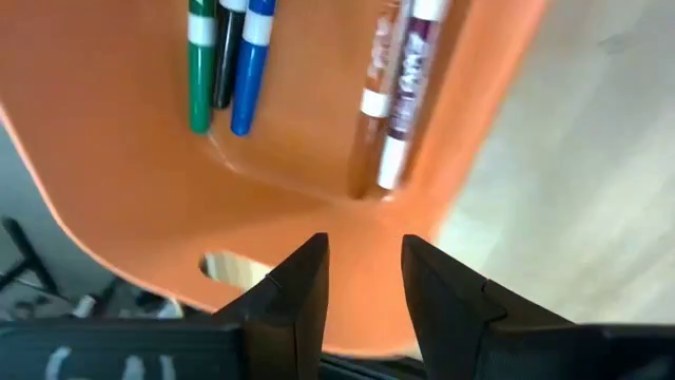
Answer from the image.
<question>Give the straight-line distance between the purple marker at (420,46) and the tool tip. [inches]</question>
<answer>3.0</answer>
<question>Calculate the gripper-frame translation, excluding approach, that aligns the gripper with the green-labelled marker at (195,38). [inches]</question>
<answer>2.8 to the left, then 2.7 up</answer>
<question>How far in the gripper's pointing direction does the green-labelled marker at (195,38) lie beyond the fingertips (inches)?</question>
<answer>2.3</answer>
